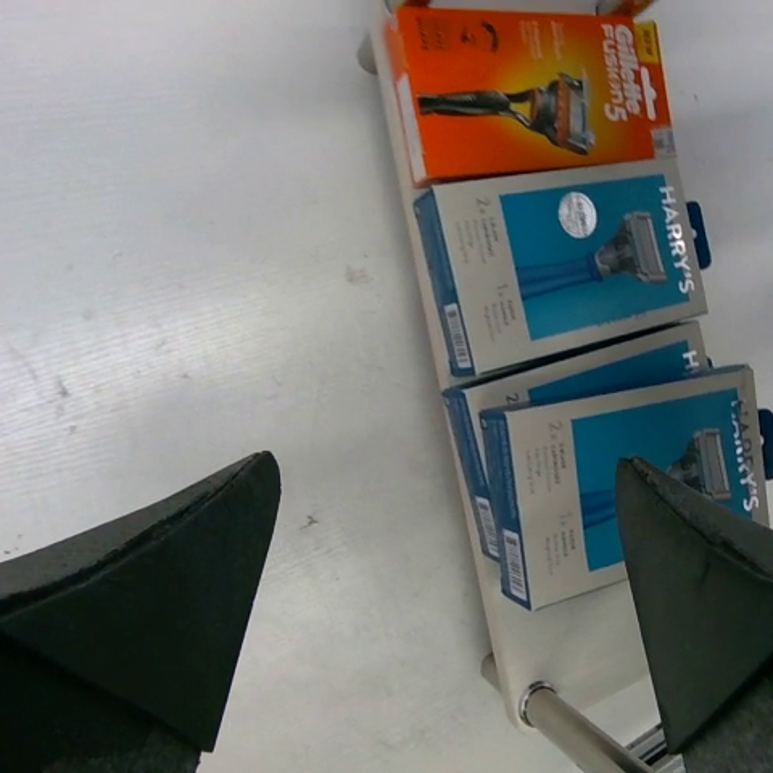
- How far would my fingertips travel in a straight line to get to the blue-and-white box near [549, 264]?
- Around 268 millimeters
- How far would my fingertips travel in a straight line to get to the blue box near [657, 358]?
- Around 311 millimeters
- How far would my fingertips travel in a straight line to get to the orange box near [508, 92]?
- Around 318 millimeters
